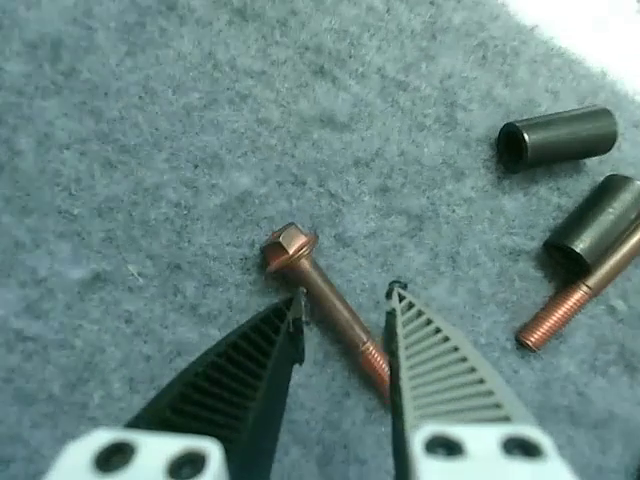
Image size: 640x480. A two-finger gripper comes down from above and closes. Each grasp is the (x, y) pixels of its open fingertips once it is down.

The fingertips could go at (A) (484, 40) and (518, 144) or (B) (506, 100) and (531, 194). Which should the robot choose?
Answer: B

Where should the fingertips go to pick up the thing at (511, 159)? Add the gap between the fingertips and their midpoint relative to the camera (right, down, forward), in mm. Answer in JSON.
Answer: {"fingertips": [[490, 194], [605, 97]], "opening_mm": 59, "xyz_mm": [83, -34, 163]}

